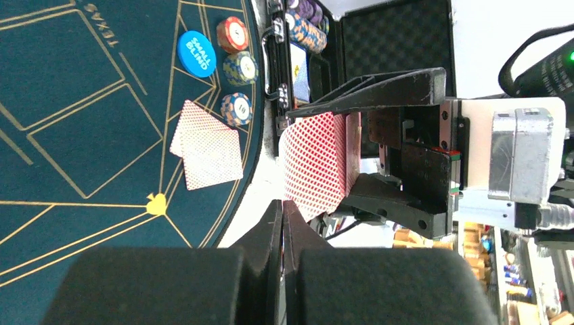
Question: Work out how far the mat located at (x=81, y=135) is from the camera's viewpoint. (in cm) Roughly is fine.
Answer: 23 centimeters

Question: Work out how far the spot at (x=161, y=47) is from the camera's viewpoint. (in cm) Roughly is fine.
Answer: 29 centimeters

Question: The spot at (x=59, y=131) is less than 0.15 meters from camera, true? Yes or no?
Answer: no

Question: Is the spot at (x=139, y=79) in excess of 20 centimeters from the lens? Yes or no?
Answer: yes

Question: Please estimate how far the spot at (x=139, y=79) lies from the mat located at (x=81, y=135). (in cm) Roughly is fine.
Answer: 8 centimeters

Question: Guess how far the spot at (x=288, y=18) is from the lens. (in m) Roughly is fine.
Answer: 0.44 meters

